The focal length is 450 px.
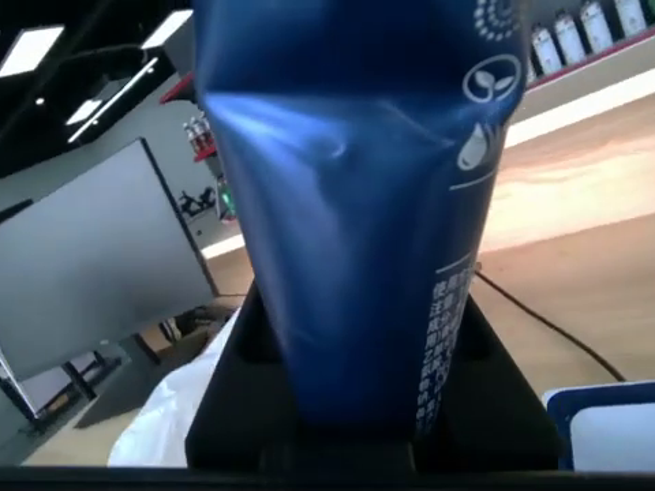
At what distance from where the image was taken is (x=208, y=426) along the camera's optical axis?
6.9 cm

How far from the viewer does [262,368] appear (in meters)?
0.079

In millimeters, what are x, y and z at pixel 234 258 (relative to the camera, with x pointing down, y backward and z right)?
(22, -751, -158)

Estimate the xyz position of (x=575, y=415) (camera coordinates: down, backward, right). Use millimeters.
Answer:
(98, -260, 142)

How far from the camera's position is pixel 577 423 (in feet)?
0.828

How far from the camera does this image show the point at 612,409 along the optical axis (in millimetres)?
247

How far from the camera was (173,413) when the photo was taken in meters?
0.409

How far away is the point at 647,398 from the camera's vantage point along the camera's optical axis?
243 mm

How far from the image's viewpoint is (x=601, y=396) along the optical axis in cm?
25.6

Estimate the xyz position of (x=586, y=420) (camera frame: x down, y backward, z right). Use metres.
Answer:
(0.097, -0.251, 0.143)

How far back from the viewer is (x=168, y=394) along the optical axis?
43.7 centimetres

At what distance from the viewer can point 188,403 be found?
42.5cm
